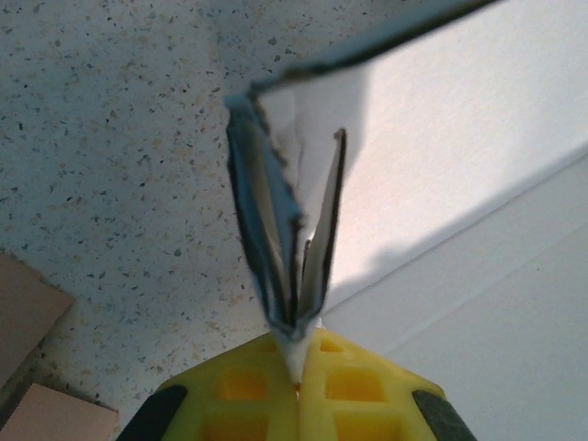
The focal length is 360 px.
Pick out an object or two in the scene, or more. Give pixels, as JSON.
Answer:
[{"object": "paper box", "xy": [478, 175]}]

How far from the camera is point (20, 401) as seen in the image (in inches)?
5.13

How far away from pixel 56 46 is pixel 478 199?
201 millimetres

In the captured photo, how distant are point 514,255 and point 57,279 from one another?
0.203 metres

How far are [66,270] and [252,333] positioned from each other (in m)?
0.081

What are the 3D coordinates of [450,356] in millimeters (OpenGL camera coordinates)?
(70, -61, -158)

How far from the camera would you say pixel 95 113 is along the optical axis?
0.513 ft

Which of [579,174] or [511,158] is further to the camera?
[579,174]

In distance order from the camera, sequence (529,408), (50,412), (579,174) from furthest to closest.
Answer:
1. (579,174)
2. (529,408)
3. (50,412)

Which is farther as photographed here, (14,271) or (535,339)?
(535,339)

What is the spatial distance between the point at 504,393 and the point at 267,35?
0.199 metres

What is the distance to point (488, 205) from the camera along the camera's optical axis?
0.168 metres

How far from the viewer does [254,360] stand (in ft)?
0.241

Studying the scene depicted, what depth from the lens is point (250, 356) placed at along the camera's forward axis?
0.075 meters

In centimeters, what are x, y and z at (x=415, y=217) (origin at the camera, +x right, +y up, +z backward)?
(5.0, 0.1, -14.8)

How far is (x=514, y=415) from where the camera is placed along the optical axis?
0.156m

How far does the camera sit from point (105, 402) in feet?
0.467

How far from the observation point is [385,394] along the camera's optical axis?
6.2 centimetres
